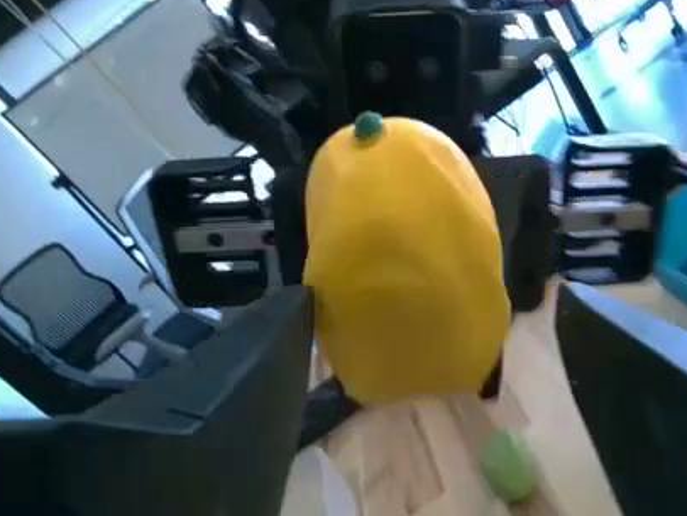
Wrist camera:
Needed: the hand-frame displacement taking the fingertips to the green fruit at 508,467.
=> right: 0.083 meters, down: 0.298 meters, forward: 0.249 meters
